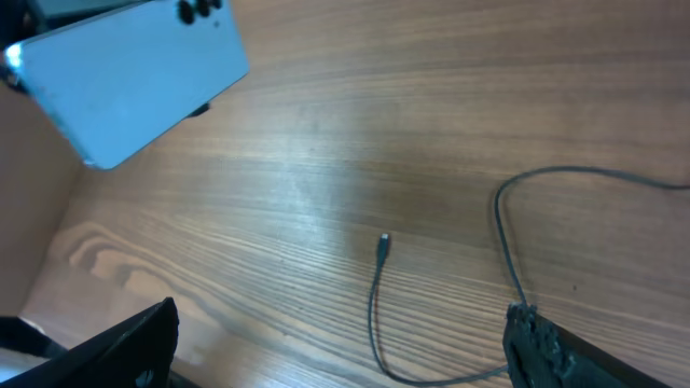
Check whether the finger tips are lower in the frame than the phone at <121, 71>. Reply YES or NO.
YES

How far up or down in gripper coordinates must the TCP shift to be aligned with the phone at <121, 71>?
up by 5.3 centimeters

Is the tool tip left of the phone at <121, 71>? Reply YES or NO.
NO

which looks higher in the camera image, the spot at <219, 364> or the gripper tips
the gripper tips

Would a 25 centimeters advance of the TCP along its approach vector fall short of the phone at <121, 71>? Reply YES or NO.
NO

